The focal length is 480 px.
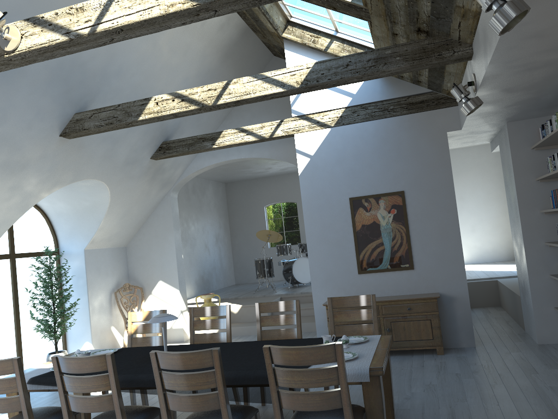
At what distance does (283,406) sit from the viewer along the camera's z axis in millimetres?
2816

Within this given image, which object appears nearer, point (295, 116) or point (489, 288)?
point (295, 116)

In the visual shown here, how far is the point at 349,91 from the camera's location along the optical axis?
6.68m

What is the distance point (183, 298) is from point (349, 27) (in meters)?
5.44

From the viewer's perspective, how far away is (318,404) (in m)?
2.73

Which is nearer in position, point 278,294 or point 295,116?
point 295,116

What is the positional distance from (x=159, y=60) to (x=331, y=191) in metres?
2.83

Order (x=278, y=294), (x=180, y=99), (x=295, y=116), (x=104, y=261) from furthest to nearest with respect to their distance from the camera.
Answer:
(x=278, y=294), (x=104, y=261), (x=295, y=116), (x=180, y=99)

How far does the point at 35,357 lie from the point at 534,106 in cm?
764

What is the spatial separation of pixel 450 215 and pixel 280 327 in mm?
3661

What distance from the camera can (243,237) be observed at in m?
13.9

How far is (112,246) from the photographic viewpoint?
28.3 feet

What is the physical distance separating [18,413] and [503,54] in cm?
466

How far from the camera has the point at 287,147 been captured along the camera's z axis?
824 centimetres

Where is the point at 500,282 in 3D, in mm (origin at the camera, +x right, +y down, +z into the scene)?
(3844, 1263, 8387)

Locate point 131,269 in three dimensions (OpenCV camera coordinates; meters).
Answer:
(-2.75, 1.12, 9.02)

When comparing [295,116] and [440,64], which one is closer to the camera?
[440,64]

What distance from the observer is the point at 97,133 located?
5.71 meters

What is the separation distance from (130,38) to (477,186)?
10703mm

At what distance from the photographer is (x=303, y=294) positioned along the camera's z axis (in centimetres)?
985

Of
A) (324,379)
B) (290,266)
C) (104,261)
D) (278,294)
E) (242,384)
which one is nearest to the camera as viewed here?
(324,379)

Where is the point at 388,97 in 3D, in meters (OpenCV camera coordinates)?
(1.48, -1.50, 6.53)

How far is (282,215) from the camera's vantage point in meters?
13.7
